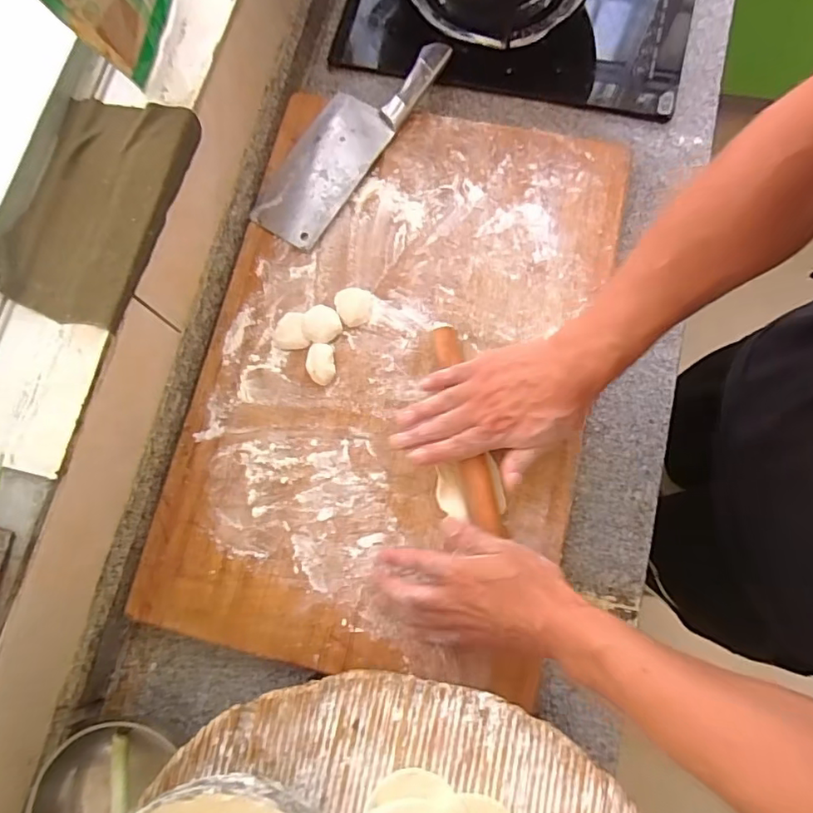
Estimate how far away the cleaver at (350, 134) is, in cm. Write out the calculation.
Endpoints: (432, 43), (286, 243)
True size ≈ 27.4 cm
Apparent size = sqrt((432 - 286)^2 + (243 - 43)^2) = 248 px
Focal length ≈ 540 px
Distance from the camera = focal length * true size / apparent size = 540 * 27.4 / 248 = 59.7 cm
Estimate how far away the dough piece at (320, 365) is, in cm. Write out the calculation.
Endpoints: (321, 343), (321, 386)
True size ≈ 4.4 cm
Apparent size = 386 - 343 = 43 px
Distance from the camera = focal length * true size / apparent size = 540 * 4.4 / 43 = 55.3 cm
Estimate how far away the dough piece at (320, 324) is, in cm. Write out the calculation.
Endpoints: (302, 324), (342, 324)
True size ≈ 4.2 cm
Apparent size = 342 - 302 = 40 px
Distance from the camera = focal length * true size / apparent size = 540 * 4.2 / 40 = 56.7 cm
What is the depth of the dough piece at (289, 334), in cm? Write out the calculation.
Endpoints: (291, 312), (291, 351)
True size ≈ 4.0 cm
Apparent size = 351 - 312 = 39 px
Distance from the camera = focal length * true size / apparent size = 540 * 4.0 / 39 = 55.4 cm
